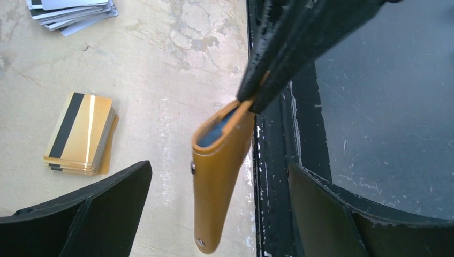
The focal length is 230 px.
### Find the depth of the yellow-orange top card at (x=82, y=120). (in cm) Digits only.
28.2

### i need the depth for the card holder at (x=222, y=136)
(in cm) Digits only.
9.2

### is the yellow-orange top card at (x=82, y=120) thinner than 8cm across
yes

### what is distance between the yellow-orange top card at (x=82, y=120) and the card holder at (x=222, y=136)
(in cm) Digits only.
26.2

